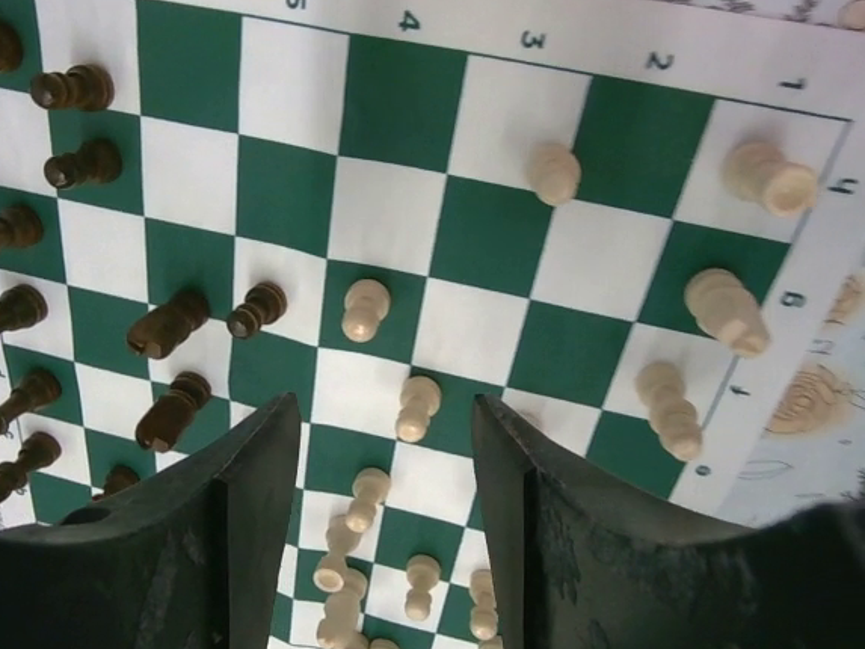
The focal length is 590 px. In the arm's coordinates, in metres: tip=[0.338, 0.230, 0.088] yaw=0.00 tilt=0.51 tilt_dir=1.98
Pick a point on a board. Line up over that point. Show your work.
Board: at (323, 127)
Going straight down, the gripper lands at: (429, 306)
Gap right in the picture ~ -0.036 m
Gap up in the picture ~ 0.063 m
Picture right, in the arm's axes = (cos(yaw), sin(yaw)) = (cos(0.00), sin(0.00)) = (1.000, 0.000)
Picture up, in the arm's axes = (-sin(yaw), cos(yaw)) = (0.000, 1.000)
Move = gap right * picture right + gap up * picture up = -0.036 * (1.000, 0.000) + 0.063 * (0.000, 1.000) = (-0.036, 0.063) m
Target = tip + move = (0.338, 0.230) + (-0.036, 0.063) = (0.302, 0.293) m
Distance to move = sqrt((-0.036)**2 + 0.063**2) = 0.073 m
Lined up to begin with (within 0.02 m)? 0.073 >= 0.02, so no
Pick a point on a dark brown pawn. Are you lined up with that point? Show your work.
Dark brown pawn: at (38, 388)
Going straight down, the gripper lands at: (429, 306)
Gap right in the picture ~ -0.174 m
Gap up in the picture ~ -0.047 m
Picture right, in the arm's axes = (cos(yaw), sin(yaw)) = (cos(0.00), sin(0.00)) = (1.000, 0.000)
Picture up, in the arm's axes = (-sin(yaw), cos(yaw)) = (0.000, 1.000)
Move = gap right * picture right + gap up * picture up = -0.174 * (1.000, 0.000) + (-0.047) * (0.000, 1.000) = (-0.174, -0.047) m
Target = tip + move = (0.338, 0.230) + (-0.174, -0.047) = (0.164, 0.183) m
Distance to move = sqrt((-0.174)**2 + (-0.047)**2) = 0.180 m
Lined up (within 0.02 m)? 0.180 >= 0.02, so no
